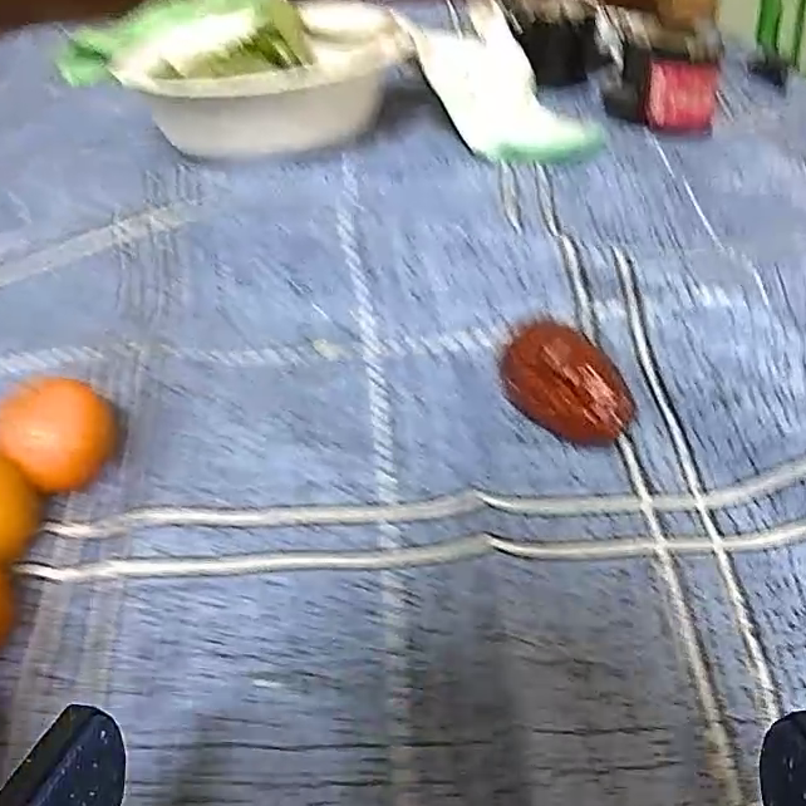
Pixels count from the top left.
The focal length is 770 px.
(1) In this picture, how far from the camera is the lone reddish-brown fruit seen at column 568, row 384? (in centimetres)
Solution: 20.6 centimetres or so.
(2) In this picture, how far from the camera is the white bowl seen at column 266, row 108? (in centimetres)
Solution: 30.8 centimetres or so.
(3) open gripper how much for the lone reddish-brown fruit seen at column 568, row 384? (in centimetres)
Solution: 2.8 centimetres wide.
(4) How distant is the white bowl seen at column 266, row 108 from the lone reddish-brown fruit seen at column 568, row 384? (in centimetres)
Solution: My estimate is 20.7 centimetres.
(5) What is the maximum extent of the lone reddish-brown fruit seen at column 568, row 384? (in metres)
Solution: 0.043 metres or so.
